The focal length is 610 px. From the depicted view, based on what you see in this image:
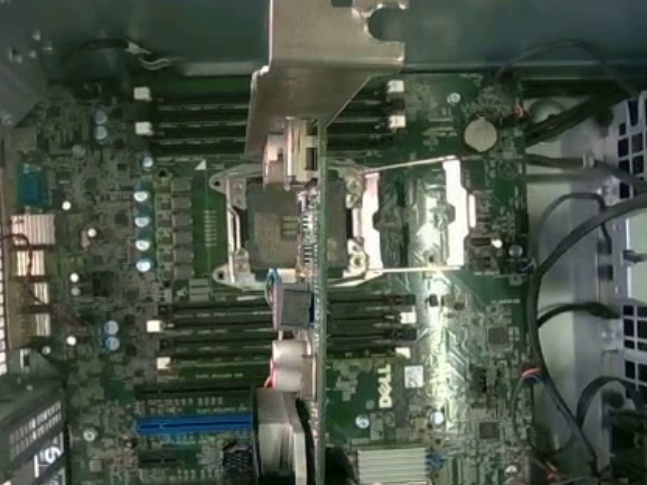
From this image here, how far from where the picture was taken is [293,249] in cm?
36.8

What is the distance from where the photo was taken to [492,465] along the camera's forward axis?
0.380 meters

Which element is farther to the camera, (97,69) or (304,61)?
(97,69)

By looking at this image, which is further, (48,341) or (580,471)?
(580,471)

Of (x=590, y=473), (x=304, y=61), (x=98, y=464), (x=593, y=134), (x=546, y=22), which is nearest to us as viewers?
(x=304, y=61)

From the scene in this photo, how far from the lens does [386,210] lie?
378 mm

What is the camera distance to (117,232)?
0.356 m

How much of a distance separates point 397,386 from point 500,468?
0.271 feet

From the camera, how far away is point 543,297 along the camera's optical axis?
0.403 metres

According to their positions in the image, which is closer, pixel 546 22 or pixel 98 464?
pixel 546 22

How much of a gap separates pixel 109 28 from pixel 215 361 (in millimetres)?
190

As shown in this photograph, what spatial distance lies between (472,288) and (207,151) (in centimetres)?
18.0

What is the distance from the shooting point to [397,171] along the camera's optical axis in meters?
0.380

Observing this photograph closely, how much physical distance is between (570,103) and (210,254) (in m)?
0.251

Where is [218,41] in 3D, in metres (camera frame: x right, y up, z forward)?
(-0.055, 0.104, 0.321)

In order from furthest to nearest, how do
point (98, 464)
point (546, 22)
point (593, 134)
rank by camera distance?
point (593, 134), point (98, 464), point (546, 22)

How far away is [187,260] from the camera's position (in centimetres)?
35.6

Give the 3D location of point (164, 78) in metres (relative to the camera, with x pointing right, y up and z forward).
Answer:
(-0.094, 0.096, 0.359)

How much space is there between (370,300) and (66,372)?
18.8cm

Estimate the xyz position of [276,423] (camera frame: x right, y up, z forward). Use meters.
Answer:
(-0.011, -0.042, 0.140)

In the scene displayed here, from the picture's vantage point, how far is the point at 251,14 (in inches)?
11.32

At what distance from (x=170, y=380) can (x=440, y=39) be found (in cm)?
24.4

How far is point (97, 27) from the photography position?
11.13 inches
